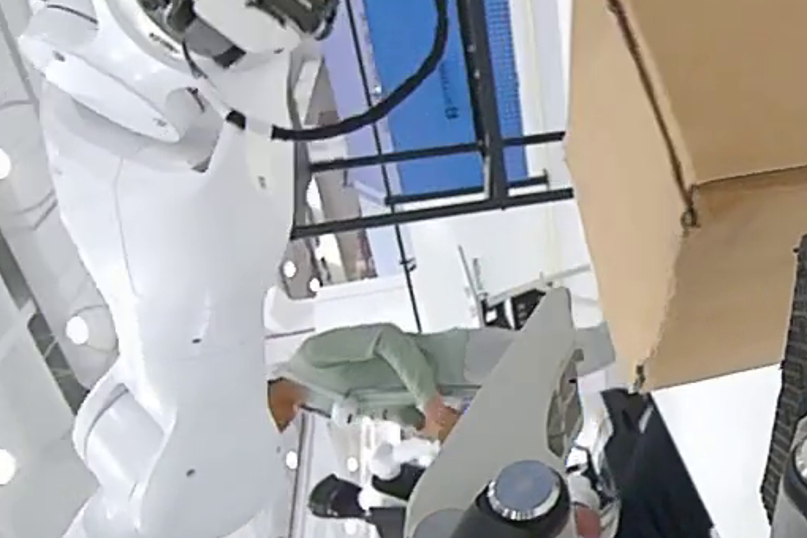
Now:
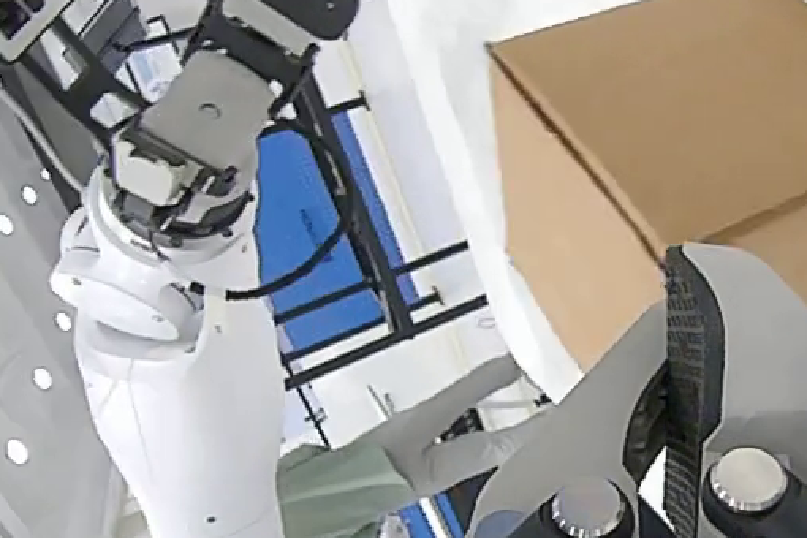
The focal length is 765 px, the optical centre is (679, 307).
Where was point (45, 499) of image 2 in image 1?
hidden
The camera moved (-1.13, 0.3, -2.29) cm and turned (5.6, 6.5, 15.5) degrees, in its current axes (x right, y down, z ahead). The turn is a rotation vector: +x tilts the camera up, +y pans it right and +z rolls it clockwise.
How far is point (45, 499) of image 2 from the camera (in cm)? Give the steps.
In image 1: hidden, so can't triangulate
Depth ≈ 476.2 cm
